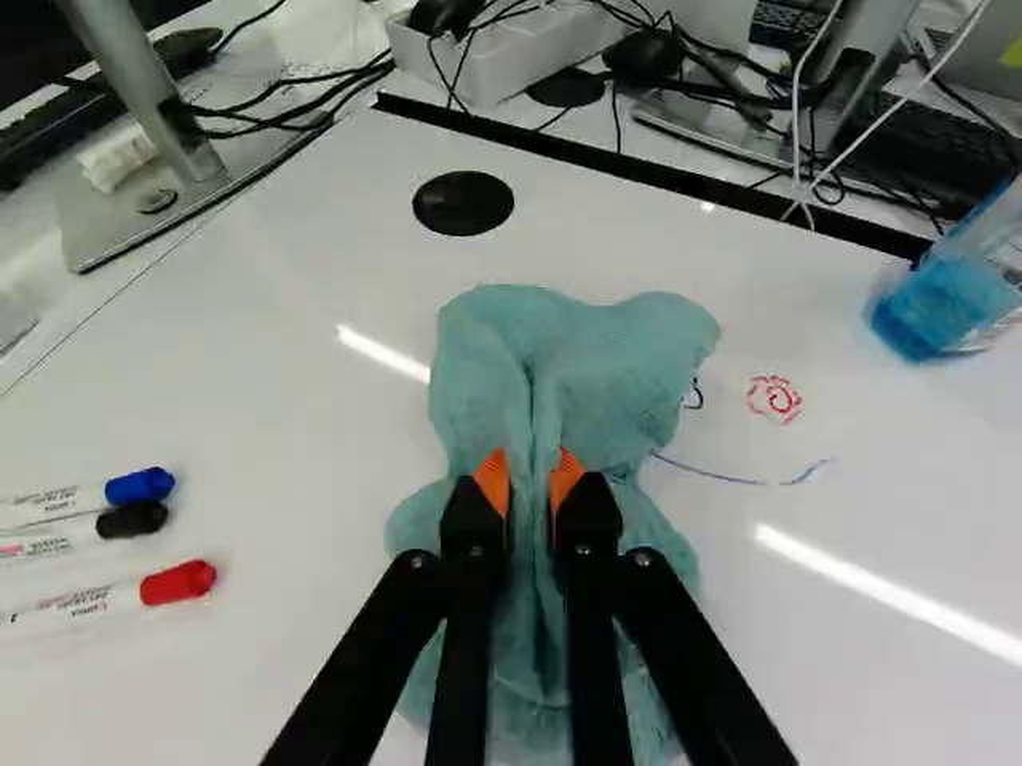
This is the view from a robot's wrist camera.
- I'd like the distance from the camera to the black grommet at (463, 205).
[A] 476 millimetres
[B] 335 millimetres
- B
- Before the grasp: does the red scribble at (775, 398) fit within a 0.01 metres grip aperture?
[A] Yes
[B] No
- B
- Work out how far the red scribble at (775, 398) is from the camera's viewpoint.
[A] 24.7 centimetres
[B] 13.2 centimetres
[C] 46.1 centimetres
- A
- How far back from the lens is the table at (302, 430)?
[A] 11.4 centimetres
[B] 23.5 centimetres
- B
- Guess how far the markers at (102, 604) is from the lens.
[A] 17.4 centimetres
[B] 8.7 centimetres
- A
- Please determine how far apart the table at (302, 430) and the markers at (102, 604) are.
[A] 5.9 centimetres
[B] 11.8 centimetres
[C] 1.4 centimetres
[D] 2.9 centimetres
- B
